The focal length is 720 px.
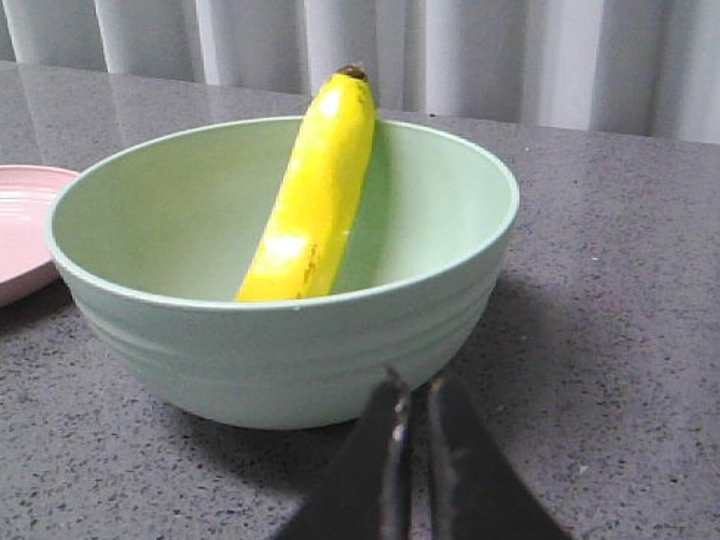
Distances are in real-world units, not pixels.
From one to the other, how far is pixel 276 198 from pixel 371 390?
171mm

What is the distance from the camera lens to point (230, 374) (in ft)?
0.841

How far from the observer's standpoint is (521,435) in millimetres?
315

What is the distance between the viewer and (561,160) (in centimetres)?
59.6

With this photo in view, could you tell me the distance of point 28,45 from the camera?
925 millimetres

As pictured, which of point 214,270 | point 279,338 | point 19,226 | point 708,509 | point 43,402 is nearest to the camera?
point 279,338

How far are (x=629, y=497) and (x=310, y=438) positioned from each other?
0.133 m

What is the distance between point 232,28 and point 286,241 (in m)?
0.511

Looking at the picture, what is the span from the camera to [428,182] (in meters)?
0.381

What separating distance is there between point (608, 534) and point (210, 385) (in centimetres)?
15.6

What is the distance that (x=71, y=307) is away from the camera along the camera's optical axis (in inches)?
16.53

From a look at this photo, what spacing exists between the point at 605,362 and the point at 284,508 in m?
0.173

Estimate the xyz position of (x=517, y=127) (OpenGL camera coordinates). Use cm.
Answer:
(14.9, 13.5, -67.2)

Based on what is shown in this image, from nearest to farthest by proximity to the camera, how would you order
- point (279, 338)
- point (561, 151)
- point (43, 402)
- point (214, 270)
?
point (279, 338) < point (43, 402) < point (214, 270) < point (561, 151)

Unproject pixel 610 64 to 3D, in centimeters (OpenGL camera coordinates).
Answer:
(22.5, 18.5, -63.1)

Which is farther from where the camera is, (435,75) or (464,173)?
(435,75)

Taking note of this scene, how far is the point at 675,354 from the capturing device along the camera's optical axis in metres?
0.360

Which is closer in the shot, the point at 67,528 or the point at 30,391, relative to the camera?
the point at 67,528

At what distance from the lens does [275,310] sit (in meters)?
0.234

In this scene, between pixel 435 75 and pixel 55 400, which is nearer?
pixel 55 400

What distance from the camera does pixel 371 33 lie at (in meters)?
0.735

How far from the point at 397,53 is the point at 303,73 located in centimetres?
11.9

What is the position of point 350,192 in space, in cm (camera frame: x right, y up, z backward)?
(-0.5, 4.0, -37.5)
